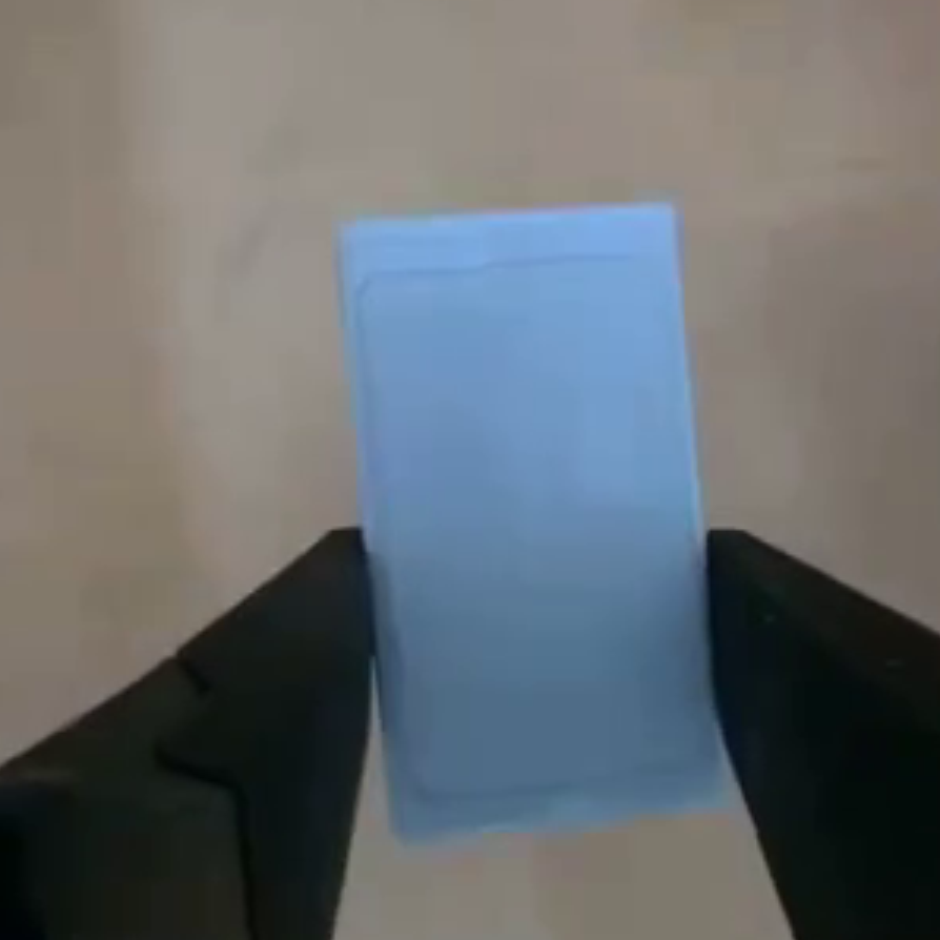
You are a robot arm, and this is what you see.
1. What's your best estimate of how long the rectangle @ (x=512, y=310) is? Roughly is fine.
6 centimeters
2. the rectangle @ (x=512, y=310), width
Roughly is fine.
3 centimeters
